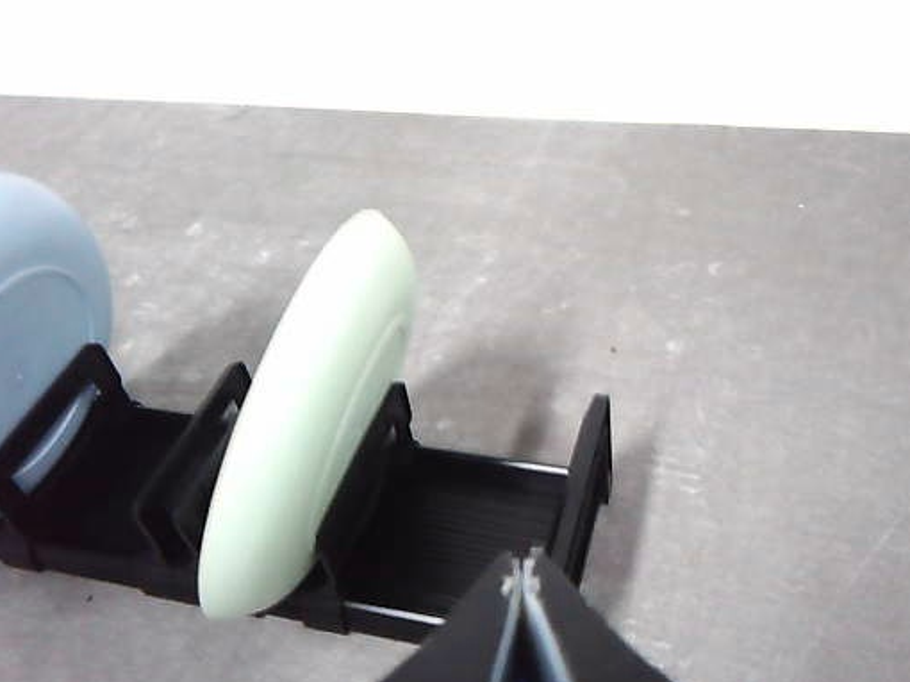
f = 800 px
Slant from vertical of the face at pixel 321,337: 21°
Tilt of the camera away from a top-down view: 48°
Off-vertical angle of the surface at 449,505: 88°
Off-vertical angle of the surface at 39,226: 0°
